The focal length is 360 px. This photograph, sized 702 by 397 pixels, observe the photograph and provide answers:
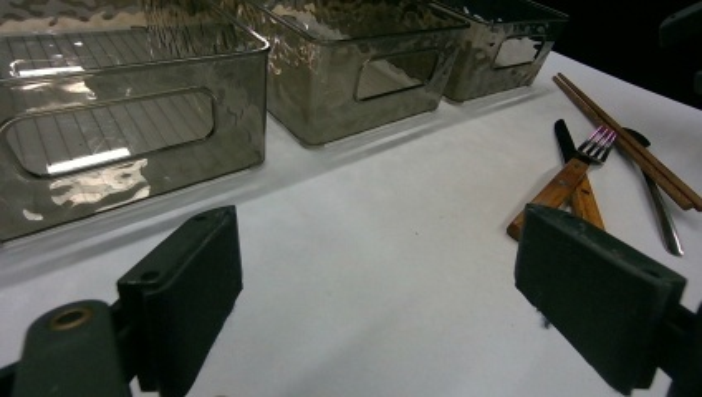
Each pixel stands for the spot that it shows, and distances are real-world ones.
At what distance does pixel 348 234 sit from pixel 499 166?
0.486 feet

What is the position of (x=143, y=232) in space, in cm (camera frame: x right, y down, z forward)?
(-10.6, 1.7, 18.2)

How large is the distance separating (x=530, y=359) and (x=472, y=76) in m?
0.256

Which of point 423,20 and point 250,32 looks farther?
point 423,20

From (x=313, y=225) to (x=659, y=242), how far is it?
236mm

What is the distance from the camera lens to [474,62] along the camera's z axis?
1.057 ft

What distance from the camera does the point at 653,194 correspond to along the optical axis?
0.279 m

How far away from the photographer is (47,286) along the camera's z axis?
0.501 ft

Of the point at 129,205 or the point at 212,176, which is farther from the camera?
the point at 212,176

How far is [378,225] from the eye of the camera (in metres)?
0.213

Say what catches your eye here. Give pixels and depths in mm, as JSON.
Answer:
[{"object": "chopsticks", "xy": [629, 141], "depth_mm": 322}, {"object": "fork", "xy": [570, 177], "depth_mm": 251}]

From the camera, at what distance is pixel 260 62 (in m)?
0.189

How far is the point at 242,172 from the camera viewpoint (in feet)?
0.748

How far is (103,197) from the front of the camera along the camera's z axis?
0.178m

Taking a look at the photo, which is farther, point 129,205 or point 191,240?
point 129,205

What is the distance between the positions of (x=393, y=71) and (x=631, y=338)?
327 millimetres

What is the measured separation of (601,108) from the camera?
406 millimetres

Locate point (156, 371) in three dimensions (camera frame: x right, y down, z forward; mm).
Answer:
(-35, 31, 64)
